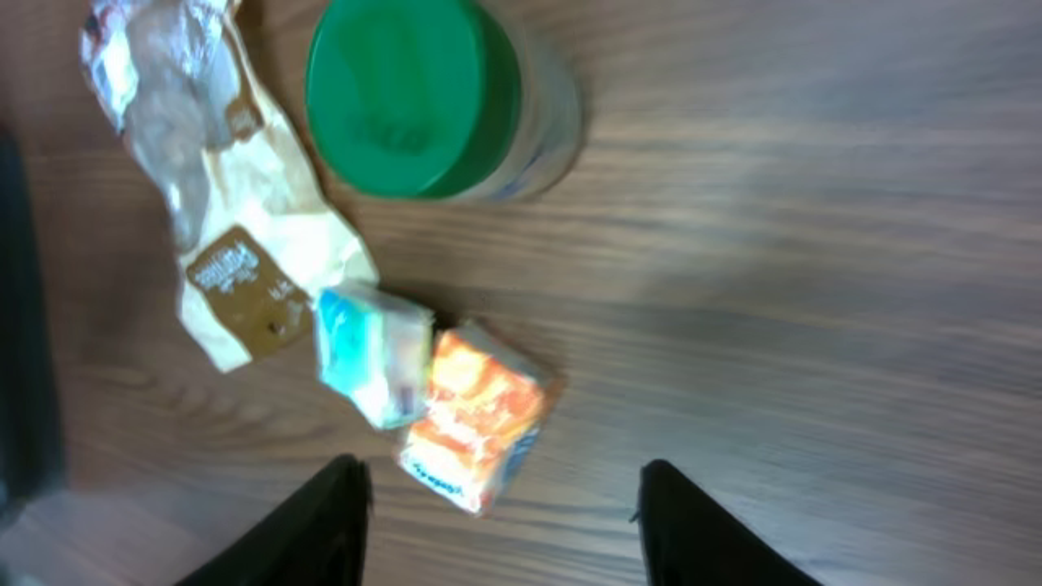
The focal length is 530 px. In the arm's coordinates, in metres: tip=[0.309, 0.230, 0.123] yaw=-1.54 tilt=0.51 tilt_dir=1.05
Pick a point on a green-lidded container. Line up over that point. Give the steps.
Green-lidded container: at (446, 121)
Going straight down, the gripper lands at: (659, 327)
Error right in the picture: about -0.045 m
Error up in the picture: about 0.072 m
Picture right, in the arm's axes = (cos(yaw), sin(yaw)) = (cos(-1.54), sin(-1.54)) = (0.031, -1.000)
Picture up, in the arm's axes = (-sin(yaw), cos(yaw)) = (1.000, 0.031)
Move = error right * picture right + error up * picture up = -0.045 * (0.031, -1.000) + 0.072 * (1.000, 0.031) = (0.071, 0.047) m
Target = tip + move = (0.309, 0.230) + (0.071, 0.047) = (0.380, 0.277) m
Distance to move = sqrt(0.071^2 + 0.047^2) = 0.085 m
Lined up before the move (within 0.02 m)? 0.085 >= 0.02, so no
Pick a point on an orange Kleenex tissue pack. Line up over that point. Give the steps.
Orange Kleenex tissue pack: at (468, 441)
Going straight down, the gripper lands at: (659, 327)
Error right in the picture: about -0.073 m
Error up in the picture: about -0.052 m
Picture right, in the arm's axes = (cos(yaw), sin(yaw)) = (cos(-1.54), sin(-1.54)) = (0.031, -1.000)
Picture up, in the arm's axes = (-sin(yaw), cos(yaw)) = (1.000, 0.031)
Move = error right * picture right + error up * picture up = -0.073 * (0.031, -1.000) + (-0.052) * (1.000, 0.031) = (-0.054, 0.071) m
Target = tip + move = (0.309, 0.230) + (-0.054, 0.071) = (0.255, 0.301) m
Distance to move = sqrt((-0.054)^2 + 0.071^2) = 0.089 m
Lined up before the move (within 0.02 m)? 0.089 >= 0.02, so no
